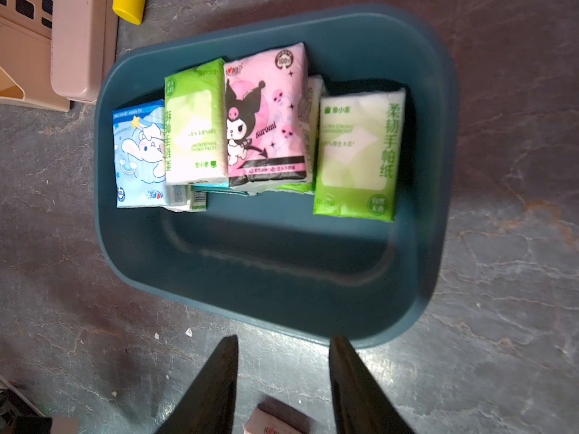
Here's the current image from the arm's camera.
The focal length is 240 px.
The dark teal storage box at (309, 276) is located 10 centimeters from the end effector's fingertips.
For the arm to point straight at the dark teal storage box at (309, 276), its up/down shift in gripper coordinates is 4 centimeters down.
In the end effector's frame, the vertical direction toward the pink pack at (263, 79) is up.
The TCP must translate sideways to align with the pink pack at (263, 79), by 1 centimeter left.
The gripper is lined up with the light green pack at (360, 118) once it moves 5 centimeters right and 7 centimeters up.
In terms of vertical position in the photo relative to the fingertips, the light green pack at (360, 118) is further up.
